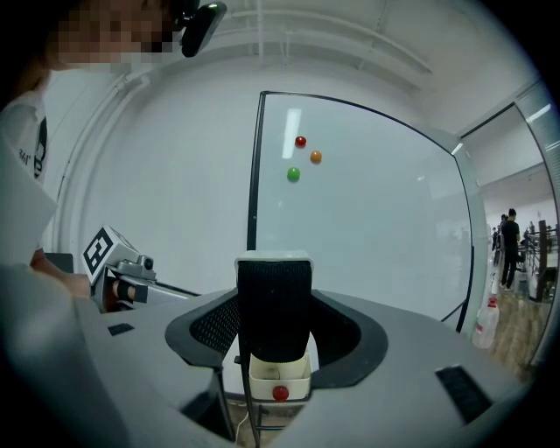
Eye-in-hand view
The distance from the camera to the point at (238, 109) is 33.8 centimetres.
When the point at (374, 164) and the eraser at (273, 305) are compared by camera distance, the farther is the point at (374, 164).
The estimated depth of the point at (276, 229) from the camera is 29.0 centimetres.
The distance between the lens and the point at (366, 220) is 30.1 centimetres.
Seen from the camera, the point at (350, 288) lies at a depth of 27.8 centimetres.
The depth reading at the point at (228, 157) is 31.5 centimetres.
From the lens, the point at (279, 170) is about 30.8 centimetres away.
